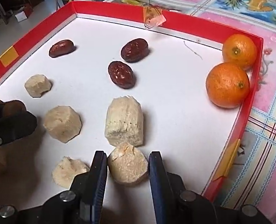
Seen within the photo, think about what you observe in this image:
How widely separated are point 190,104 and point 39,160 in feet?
0.41

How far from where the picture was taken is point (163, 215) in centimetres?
7.0

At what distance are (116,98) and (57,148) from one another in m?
0.06

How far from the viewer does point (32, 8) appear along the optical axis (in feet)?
9.10

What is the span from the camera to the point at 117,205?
0.388 ft

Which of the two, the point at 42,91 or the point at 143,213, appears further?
the point at 42,91

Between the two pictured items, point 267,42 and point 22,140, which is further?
point 267,42

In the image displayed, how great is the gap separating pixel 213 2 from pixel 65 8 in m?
0.21

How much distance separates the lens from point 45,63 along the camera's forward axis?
0.22 m

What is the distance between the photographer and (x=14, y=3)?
9.528 feet

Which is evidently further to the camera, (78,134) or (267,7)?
(267,7)

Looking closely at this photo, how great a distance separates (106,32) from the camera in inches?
9.18

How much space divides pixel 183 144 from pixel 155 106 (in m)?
0.04

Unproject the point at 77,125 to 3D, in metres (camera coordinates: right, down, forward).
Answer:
(-0.045, 0.010, 0.149)

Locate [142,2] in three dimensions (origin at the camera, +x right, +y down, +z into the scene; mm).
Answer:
(9, -169, 286)

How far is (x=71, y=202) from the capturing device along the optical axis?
7.2cm

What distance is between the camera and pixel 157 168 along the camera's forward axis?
3.90 inches

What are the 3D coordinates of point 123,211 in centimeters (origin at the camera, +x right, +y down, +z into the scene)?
(-0.8, 6.1, 11.6)

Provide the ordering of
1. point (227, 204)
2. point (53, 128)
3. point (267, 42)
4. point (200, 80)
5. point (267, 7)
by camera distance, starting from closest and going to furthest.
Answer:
point (227, 204), point (53, 128), point (200, 80), point (267, 42), point (267, 7)

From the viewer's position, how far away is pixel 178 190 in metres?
0.09

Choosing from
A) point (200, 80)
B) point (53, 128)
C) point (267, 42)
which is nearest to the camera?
point (53, 128)

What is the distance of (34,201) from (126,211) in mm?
68

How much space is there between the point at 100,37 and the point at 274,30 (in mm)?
215
